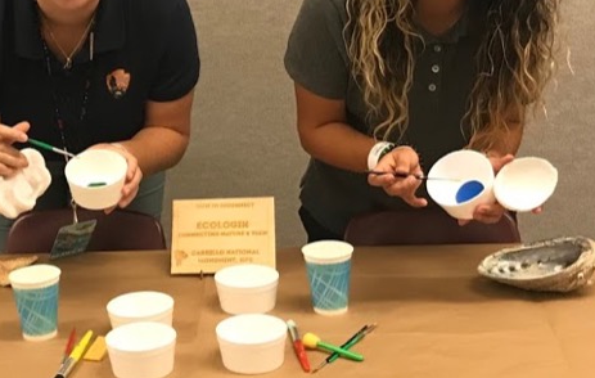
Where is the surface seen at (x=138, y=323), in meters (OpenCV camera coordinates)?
(-0.25, 0.21, 1.44)

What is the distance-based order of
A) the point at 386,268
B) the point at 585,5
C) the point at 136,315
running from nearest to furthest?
the point at 136,315 → the point at 386,268 → the point at 585,5

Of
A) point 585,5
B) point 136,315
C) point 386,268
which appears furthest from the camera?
point 585,5

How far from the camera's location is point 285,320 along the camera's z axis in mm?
1534

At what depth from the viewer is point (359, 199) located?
83.0 inches

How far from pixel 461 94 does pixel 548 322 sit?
600 millimetres

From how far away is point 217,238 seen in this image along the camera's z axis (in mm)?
1744

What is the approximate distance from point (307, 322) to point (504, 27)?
0.77 meters

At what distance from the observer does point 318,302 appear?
5.12 ft

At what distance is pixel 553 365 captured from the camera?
1377 mm

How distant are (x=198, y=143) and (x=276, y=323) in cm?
154

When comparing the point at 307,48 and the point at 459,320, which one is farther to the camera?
the point at 307,48

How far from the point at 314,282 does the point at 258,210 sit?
0.83 ft

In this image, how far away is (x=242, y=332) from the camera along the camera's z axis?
1.38m

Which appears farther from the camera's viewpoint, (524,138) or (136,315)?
(524,138)

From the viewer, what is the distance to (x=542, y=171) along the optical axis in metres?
1.68

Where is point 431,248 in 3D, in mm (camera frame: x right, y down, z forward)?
(260, 116, 1865)

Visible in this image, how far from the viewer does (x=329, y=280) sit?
5.05ft

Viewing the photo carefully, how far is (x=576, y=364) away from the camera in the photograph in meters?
1.38

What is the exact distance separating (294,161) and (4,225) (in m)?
1.04

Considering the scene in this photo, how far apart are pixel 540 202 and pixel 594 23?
135cm

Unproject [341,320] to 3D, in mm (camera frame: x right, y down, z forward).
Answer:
(69, 213, 1535)

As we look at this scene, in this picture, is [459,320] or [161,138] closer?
[459,320]
